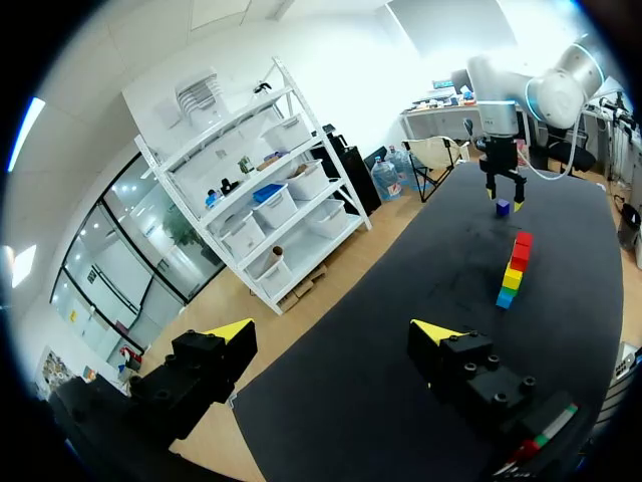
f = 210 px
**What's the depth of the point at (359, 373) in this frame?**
Approximately 34.4 cm.

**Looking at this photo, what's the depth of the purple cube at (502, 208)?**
Approximately 42.1 cm.

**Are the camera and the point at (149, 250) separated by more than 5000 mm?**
Nope.

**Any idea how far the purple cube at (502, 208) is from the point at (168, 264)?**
Approximately 336.2 cm.

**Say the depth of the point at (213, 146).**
Approximately 139.0 cm.

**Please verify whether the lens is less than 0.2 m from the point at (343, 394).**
Nope.

